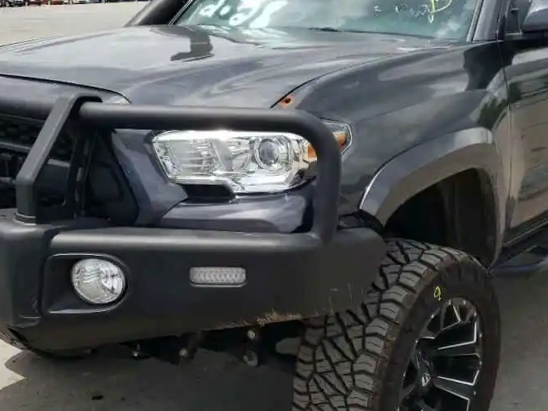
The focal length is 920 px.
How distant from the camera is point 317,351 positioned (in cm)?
270

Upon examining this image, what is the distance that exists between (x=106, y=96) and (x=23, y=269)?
0.56 meters

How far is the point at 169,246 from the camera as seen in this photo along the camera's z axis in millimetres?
2371

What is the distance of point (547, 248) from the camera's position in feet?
13.1

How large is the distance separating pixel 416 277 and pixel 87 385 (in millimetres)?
1812

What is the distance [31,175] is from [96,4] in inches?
3125

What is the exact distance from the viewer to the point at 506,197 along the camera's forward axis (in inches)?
133

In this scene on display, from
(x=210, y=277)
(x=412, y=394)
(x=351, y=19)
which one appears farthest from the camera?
(x=351, y=19)

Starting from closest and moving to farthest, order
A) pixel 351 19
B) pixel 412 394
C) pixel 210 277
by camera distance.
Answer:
pixel 210 277 < pixel 412 394 < pixel 351 19

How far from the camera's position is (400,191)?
8.87 ft

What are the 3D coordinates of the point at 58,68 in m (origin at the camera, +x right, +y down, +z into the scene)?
(-0.67, -0.43, 2.90)

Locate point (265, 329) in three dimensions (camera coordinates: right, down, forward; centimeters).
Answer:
(-3, 38, 284)

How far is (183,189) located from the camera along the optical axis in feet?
8.23

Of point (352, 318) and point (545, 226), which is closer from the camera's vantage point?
point (352, 318)

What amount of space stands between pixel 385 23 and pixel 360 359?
1480 mm

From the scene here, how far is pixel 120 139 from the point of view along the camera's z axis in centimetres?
259

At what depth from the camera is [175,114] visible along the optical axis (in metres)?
2.39

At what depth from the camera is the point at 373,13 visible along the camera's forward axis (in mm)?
3610

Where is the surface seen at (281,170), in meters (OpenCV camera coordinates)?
(0.02, -0.09, 2.49)

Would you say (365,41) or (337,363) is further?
(365,41)

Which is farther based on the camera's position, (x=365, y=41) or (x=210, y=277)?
(x=365, y=41)

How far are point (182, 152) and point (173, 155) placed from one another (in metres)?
0.03

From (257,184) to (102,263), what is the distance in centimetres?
46
